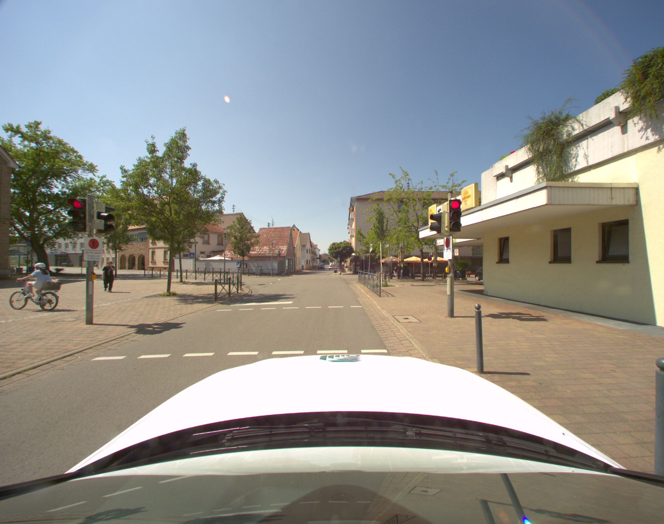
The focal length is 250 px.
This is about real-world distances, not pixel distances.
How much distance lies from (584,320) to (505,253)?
462 centimetres

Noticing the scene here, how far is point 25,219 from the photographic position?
2892 cm

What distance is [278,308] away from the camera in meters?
8.06

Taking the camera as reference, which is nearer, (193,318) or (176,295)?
(193,318)

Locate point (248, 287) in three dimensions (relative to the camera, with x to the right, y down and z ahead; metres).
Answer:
(-6.75, 2.03, 19.09)

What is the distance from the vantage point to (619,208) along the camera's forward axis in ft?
19.3

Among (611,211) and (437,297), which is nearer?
(611,211)

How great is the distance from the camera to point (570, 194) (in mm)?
5551

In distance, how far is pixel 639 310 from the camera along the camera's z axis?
217 inches

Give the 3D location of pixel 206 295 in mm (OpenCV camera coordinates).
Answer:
(-6458, 1734, 12309)

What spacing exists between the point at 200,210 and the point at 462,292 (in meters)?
12.9

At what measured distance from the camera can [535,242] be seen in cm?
821

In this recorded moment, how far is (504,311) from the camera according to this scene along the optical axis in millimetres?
6923

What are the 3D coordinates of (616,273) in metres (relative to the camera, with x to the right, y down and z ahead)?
(6.70, 0.30, 5.94)

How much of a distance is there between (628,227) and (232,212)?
52.4 meters

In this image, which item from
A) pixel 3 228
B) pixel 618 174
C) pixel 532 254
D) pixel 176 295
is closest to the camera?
pixel 618 174

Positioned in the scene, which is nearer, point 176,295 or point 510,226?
point 510,226

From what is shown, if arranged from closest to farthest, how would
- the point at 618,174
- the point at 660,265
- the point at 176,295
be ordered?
1. the point at 660,265
2. the point at 618,174
3. the point at 176,295

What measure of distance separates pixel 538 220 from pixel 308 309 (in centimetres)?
786

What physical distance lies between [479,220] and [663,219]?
140 inches

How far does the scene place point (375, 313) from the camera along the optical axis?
7257mm

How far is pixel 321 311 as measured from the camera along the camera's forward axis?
763cm

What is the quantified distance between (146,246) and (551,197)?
53848 millimetres
